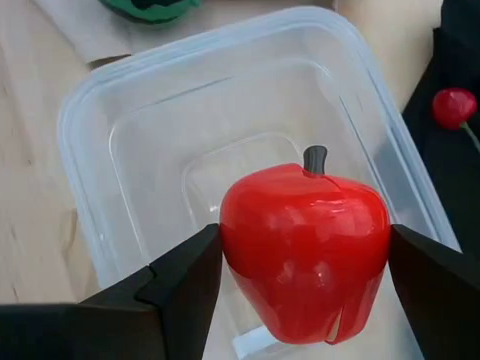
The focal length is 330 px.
* **the red toy apple at pixel column 303, row 249 real width:** 5.2 centimetres
* **sensor-to-small red cherry at pixel column 454, row 106 distance:** 19.9 centimetres
* **3D distance between the red toy apple at pixel column 303, row 249 and the small red cherry at pixel column 454, row 106:** 16.2 centimetres
